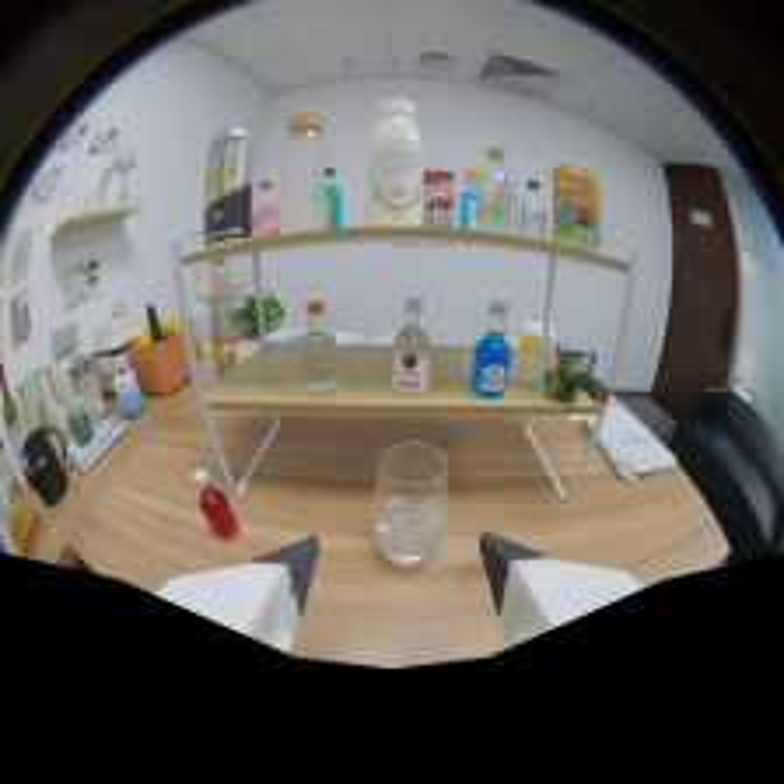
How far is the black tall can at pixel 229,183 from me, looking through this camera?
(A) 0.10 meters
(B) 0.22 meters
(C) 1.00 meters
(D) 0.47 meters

(B) 0.22 meters

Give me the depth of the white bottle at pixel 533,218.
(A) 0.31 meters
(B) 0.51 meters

(A) 0.31 meters

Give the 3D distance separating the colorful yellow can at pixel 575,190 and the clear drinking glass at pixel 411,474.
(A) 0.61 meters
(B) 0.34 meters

(B) 0.34 meters

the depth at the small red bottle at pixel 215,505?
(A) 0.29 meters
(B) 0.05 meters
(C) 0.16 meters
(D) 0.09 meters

(A) 0.29 meters

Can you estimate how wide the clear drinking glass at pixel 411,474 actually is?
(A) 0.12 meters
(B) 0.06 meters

(B) 0.06 meters

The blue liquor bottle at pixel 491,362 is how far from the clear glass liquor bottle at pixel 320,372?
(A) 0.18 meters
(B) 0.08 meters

(A) 0.18 meters

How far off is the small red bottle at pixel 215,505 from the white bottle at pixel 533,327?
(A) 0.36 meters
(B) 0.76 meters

(B) 0.76 meters

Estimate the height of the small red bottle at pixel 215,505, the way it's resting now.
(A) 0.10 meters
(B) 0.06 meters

(A) 0.10 meters

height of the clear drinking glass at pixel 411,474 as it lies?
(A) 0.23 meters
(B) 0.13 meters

(B) 0.13 meters

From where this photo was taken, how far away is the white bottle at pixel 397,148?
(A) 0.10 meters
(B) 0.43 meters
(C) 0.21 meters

(C) 0.21 meters

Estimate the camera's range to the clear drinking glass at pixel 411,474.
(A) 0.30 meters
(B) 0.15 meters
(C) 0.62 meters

(A) 0.30 meters

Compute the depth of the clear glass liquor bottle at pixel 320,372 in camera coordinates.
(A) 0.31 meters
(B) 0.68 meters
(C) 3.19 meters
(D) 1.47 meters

(A) 0.31 meters

